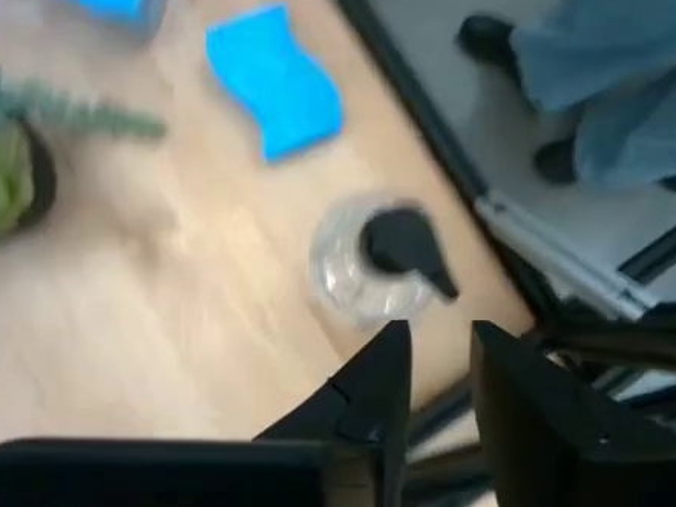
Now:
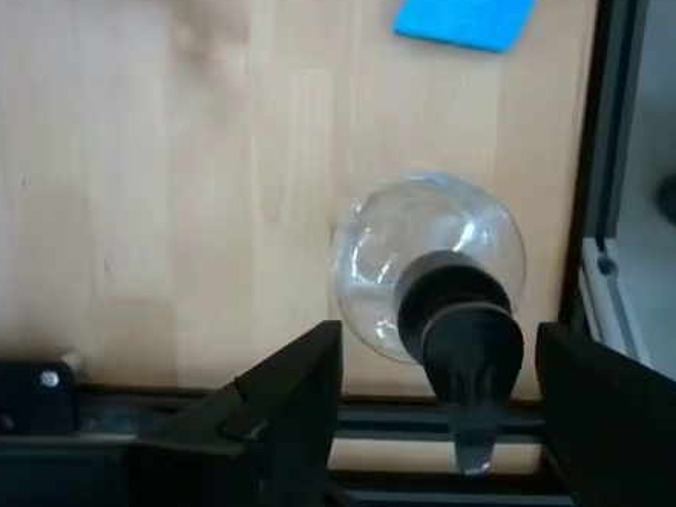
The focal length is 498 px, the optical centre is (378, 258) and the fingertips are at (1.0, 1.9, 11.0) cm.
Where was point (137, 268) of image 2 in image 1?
[192, 418]
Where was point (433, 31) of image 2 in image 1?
[288, 142]
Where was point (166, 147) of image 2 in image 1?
[162, 327]
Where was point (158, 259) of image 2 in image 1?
[205, 408]
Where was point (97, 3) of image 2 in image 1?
[63, 263]
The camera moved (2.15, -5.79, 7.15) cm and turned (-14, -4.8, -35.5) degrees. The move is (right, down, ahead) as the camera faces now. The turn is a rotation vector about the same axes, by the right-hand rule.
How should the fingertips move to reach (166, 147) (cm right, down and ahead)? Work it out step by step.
In image 1: (162, 327)
Lens distortion: small
Without the rotation = (162, 327) rotated by (14, 4.8, 35.5) degrees = (239, 87)
Disparity in x = 239 - 166 = 73 px
Pixels from centre = 239 - 378 = -139 px
Depth = (focal length · move right - pixels from centre · move ahead) / disparity = (498 · 2.15 - (-139) · 7.15) / 73 = (1070.7 - (-993.85)) / 73 = 2064.55 / 73 = 28.3 cm
Right of the camera = (x - centre x) · depth / focal length = (166 - 378) · 28.3 / 498 = -12.0 cm
Down from the camera = (y - centre y) · depth / focal length = (147 - 258) · 28.3 / 498 = -6.3 cm
Offset = (right, down, depth) - fingertips = (-12.0, -6.3, 28.3) - (1.0, 1.9, 11.0) = (-13.0, -8.2, 17.3) cm
Is that point where the fingertips would close? no
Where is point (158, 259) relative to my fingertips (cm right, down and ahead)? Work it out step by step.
In image 1: (205, 408)
Lens distortion: small
Without the rotation = (205, 408) rotated by (14, 4.8, 35.5) degrees = (234, 178)
Disparity in y = 178 - 259 = -81 px
Pixels from centre = 178 - 258 = -80 px
Depth = (focal length · move down - pixels from centre · move ahead) / disparity = (498 · (-5.79) - (-80) · 7.15) / (-81) = (-2883.42 - (-572)) / (-81) = -2311.42 / (-81) = 28.5 cm
Right of the camera = (x - centre x) · depth / focal length = (158 - 378) · 28.5 / 498 = -12.6 cm
Down from the camera = (y - centre y) · depth / focal length = (259 - 258) · 28.5 / 498 = 0.1 cm
Offset = (right, down, depth) - fingertips = (-12.6, 0.1, 28.5) - (1.0, 1.9, 11.0) = (-13.6, -1.8, 17.5) cm
Is that point where the fingertips would close? no
